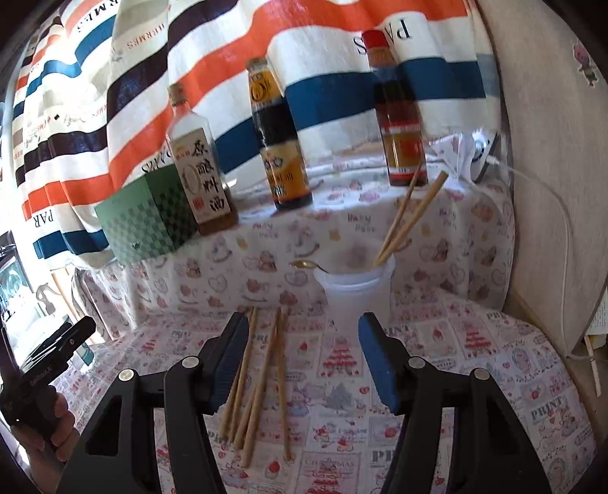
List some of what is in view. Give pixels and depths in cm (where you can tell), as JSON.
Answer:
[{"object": "pale panel", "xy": [545, 127]}, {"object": "gold spoon", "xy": [304, 265]}, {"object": "translucent plastic cup", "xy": [353, 292], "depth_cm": 24.4}]

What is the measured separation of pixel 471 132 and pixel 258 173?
35.5 cm

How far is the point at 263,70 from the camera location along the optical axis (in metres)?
0.25

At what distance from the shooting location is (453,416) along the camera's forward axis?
14.9 centimetres

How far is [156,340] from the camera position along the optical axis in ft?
1.20

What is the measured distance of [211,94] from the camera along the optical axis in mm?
286

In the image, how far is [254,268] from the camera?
35.5 centimetres

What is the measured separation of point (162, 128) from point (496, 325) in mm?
661

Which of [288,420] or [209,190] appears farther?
[209,190]

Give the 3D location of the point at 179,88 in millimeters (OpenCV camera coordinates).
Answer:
(-190, -256, 249)

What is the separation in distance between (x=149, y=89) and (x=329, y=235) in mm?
441

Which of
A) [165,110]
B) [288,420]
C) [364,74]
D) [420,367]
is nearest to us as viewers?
[420,367]

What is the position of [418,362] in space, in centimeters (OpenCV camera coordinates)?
(4.2, 3.9, 7.2)

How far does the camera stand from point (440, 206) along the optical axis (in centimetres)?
27.8

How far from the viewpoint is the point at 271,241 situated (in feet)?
1.08

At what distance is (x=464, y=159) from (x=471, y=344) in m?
0.26

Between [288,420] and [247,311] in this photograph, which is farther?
[247,311]

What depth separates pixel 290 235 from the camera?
0.32 m
